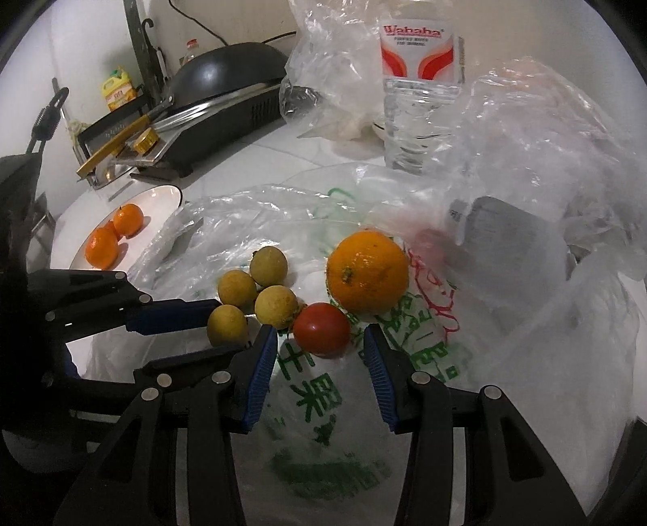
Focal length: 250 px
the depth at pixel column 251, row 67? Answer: 334 millimetres
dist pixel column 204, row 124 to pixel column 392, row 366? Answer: 363 millimetres
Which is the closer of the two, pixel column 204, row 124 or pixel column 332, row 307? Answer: Pixel column 332, row 307
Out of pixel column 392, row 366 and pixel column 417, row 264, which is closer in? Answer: Pixel column 392, row 366
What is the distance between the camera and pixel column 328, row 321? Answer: 119 millimetres
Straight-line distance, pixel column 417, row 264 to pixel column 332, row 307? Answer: 50 millimetres
